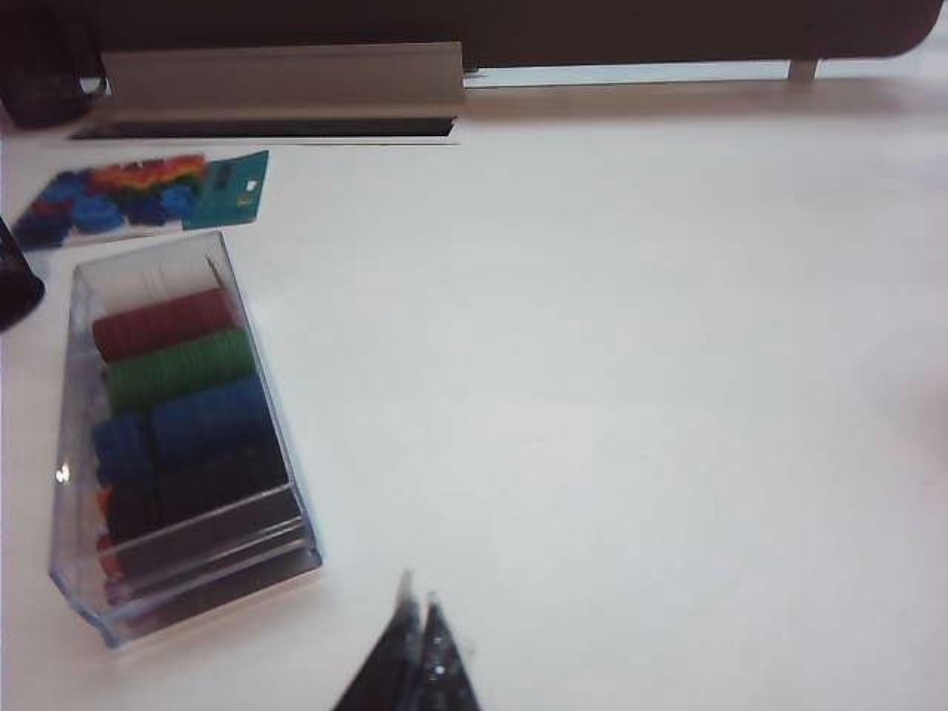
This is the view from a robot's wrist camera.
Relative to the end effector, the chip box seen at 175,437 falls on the left.
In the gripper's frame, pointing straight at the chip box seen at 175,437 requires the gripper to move down.
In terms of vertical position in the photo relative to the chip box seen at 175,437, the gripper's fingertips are further down.
